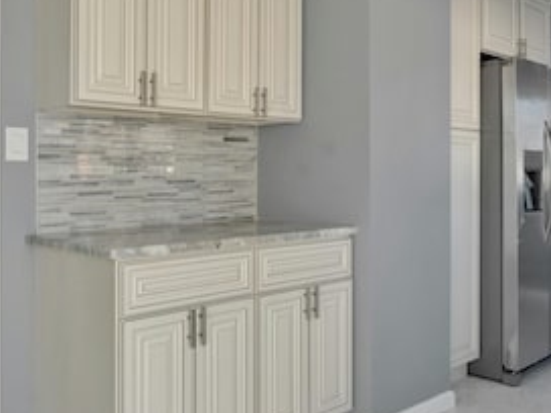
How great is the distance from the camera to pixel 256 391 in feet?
8.02

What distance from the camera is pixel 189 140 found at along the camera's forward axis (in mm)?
3042

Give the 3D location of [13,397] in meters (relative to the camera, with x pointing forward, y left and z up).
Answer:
(2.44, 0.99, -0.72)

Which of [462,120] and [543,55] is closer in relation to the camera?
[462,120]

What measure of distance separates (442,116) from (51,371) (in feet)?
6.94

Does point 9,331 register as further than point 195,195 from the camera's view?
No

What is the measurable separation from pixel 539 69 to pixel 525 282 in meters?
1.22

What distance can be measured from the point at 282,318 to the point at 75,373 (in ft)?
2.59

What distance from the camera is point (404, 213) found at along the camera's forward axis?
2932mm

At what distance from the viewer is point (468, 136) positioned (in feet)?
11.4

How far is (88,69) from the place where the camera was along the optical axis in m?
2.26

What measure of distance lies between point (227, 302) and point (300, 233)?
1.39 feet

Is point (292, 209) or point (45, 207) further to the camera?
point (292, 209)

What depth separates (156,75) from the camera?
2467mm

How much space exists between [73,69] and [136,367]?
1.04 m

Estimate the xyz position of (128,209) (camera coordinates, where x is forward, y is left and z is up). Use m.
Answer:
(2.81, 0.64, -0.01)

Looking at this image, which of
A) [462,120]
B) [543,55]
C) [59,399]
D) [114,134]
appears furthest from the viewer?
[543,55]

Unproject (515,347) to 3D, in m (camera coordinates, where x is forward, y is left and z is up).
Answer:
(3.50, -1.32, -0.77)

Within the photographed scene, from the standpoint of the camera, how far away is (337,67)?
2.87 meters

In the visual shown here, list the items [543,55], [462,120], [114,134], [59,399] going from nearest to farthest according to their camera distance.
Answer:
1. [59,399]
2. [114,134]
3. [462,120]
4. [543,55]

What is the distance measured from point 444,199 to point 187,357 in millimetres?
1594

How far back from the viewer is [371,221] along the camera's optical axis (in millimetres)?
2763

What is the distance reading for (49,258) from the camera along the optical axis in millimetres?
2356
